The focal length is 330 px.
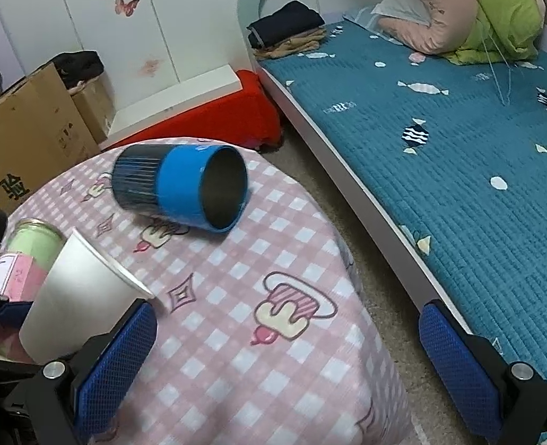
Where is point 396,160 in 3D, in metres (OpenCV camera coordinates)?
(0.280, -0.140, 0.701)

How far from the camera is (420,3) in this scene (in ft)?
3.333

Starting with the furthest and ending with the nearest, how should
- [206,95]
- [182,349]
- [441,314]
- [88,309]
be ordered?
[206,95] > [182,349] > [88,309] > [441,314]

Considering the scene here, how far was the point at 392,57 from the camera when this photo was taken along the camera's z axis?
3.627 ft

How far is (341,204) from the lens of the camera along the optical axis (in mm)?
1161

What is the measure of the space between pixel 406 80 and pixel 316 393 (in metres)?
1.054

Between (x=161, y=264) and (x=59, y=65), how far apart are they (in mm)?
1347

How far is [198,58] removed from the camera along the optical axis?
1488 millimetres

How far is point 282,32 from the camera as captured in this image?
1.255 metres

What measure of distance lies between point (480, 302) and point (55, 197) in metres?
0.662

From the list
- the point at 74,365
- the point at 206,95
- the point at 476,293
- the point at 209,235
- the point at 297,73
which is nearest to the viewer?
the point at 74,365

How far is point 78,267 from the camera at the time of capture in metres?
0.173

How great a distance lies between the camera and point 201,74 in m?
1.536

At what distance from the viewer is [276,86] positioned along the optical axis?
1214mm

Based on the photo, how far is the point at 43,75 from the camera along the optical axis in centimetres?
86.4

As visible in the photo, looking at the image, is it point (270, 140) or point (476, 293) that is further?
point (270, 140)

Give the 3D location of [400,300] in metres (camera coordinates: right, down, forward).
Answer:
(0.352, 0.220, 0.850)

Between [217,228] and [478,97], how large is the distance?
37.30 inches

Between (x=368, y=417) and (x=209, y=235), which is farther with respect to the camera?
(x=209, y=235)

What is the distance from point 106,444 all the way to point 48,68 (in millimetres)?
1257

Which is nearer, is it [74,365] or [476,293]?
[74,365]

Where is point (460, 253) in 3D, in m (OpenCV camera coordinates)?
(0.322, 0.056, 0.498)

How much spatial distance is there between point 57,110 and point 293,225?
3.641 feet
